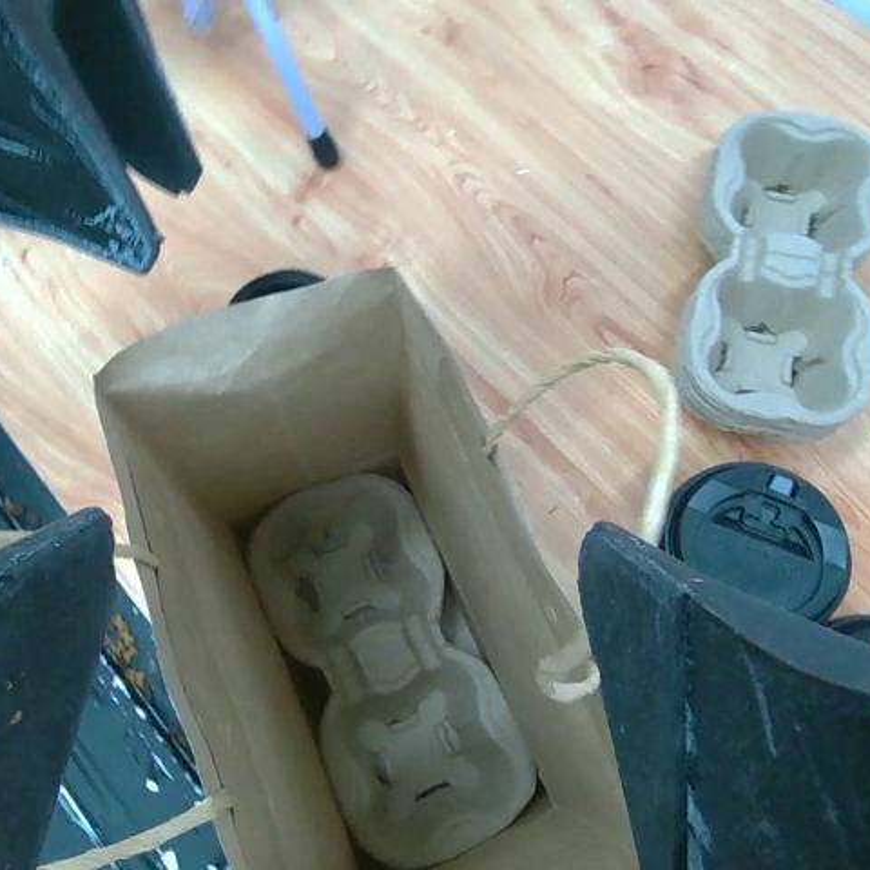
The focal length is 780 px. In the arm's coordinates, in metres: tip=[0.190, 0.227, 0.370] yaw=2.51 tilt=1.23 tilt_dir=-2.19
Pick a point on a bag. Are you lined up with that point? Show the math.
Bag: at (214, 390)
Where the gripper would land if lowered straight down: (397, 651)
Offset right in the image ~ -0.058 m
Offset up in the image ~ 0.076 m
Image right, in the arm's axes = (cos(yaw), sin(yaw)) = (cos(2.51), sin(2.51)) = (-0.807, 0.590)
Image up, in the arm's axes = (-sin(yaw), cos(yaw)) = (-0.590, -0.807)
Move = offset right * image right + offset up * image up = -0.058 * (-0.807, 0.590) + 0.076 * (-0.590, -0.807) = (0.002, -0.096) m
Goal = tip + move = (0.190, 0.227) + (0.002, -0.096) = (0.192, 0.131) m
Length of the move = sqrt(0.002**2 + (-0.096)**2) = 0.096 m
Lined up (within 0.02 m)? 0.096 >= 0.02, so no
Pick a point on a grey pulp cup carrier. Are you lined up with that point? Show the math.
Grey pulp cup carrier: at (394, 671)
Where the gripper would land if lowered straight down: (397, 651)
Offset right in the image ~ -0.002 m
Offset up in the image ~ -0.011 m
Image right, in the arm's axes = (cos(yaw), sin(yaw)) = (cos(2.51), sin(2.51)) = (-0.807, 0.590)
Image up, in the arm's axes = (-sin(yaw), cos(yaw)) = (-0.590, -0.807)
Move = offset right * image right + offset up * image up = -0.002 * (-0.807, 0.590) + (-0.011) * (-0.590, -0.807) = (0.008, 0.008) m
Goal = tip + move = (0.190, 0.227) + (0.008, 0.008) = (0.198, 0.235) m
Length of the move = sqrt(0.008**2 + 0.008**2) = 0.011 m
Lined up (within 0.02 m)? 0.011 < 0.02, so yes
